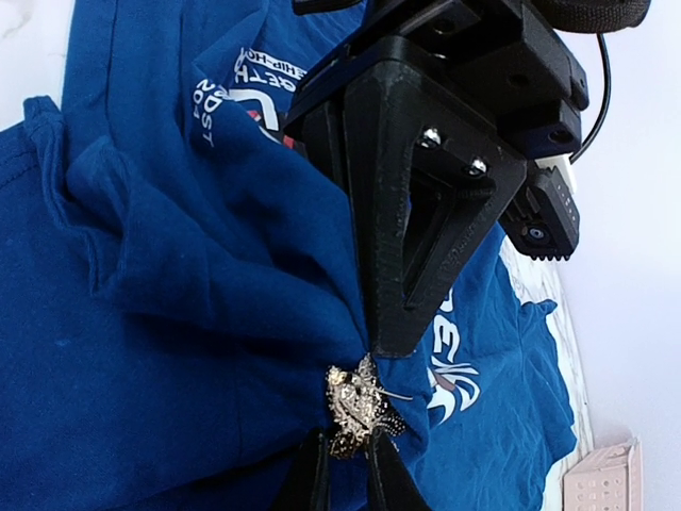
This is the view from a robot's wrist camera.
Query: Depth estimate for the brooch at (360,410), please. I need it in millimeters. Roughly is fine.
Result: Roughly 93 mm.
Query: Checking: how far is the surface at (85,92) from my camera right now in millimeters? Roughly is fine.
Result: 112 mm, roughly.
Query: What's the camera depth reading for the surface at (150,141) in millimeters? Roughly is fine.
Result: Roughly 125 mm.
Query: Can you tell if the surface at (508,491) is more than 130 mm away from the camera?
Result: Yes.
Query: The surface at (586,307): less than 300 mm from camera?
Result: No.
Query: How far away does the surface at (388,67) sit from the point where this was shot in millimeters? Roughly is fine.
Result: 80 mm or so.
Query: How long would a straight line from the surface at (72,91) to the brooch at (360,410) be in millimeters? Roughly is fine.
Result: Approximately 158 mm.
